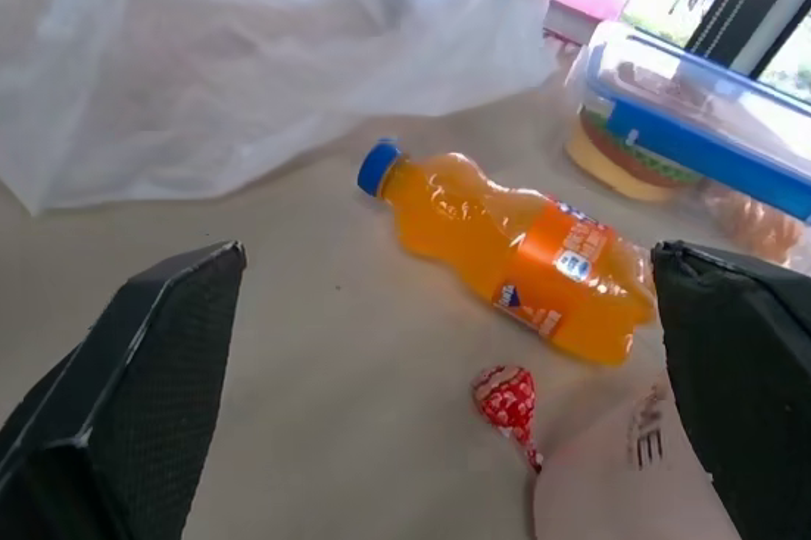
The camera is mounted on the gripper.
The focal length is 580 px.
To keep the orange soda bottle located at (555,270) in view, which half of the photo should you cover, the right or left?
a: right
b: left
b
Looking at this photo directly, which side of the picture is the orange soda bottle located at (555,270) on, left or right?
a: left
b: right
b
